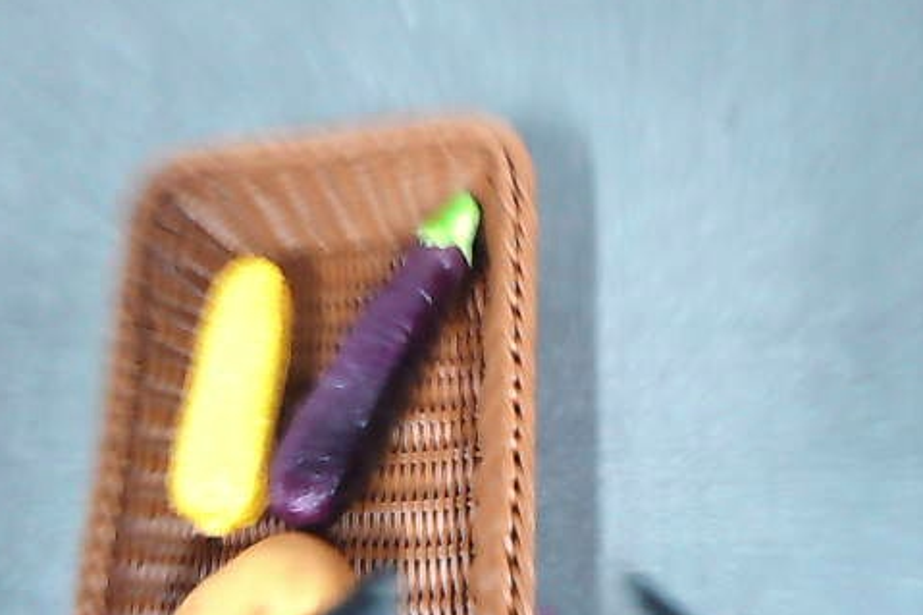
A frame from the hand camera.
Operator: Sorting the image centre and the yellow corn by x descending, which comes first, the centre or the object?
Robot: The centre.
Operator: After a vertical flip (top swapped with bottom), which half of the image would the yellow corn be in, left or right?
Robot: Left.
